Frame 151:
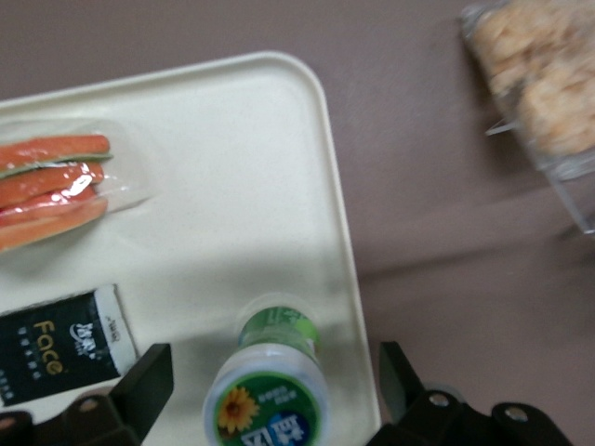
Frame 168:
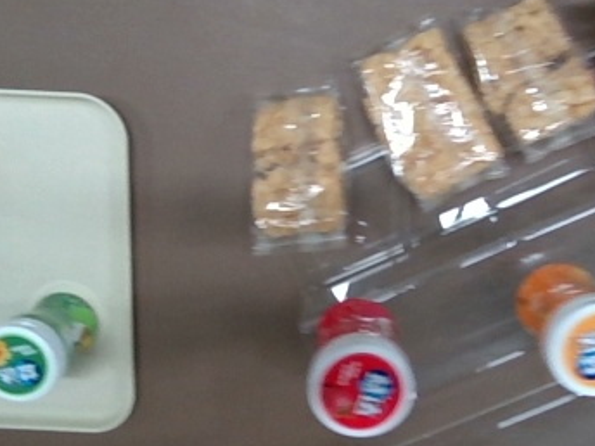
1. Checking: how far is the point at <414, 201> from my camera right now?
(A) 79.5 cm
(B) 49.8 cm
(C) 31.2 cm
B
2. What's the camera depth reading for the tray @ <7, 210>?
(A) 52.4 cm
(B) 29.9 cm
A
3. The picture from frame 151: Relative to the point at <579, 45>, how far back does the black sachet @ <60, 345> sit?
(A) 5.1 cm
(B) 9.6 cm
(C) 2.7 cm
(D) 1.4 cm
C
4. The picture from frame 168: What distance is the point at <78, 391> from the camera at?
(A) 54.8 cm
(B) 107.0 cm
A
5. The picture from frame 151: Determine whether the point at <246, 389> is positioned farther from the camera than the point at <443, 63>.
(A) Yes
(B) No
B
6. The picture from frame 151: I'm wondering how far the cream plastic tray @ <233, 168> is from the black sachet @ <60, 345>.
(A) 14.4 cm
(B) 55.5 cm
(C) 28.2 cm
A
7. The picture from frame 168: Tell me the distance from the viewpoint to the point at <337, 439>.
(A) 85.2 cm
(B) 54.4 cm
B
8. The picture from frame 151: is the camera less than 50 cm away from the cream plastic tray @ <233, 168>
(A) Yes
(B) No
A
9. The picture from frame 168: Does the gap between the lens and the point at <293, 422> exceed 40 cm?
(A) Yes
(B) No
A
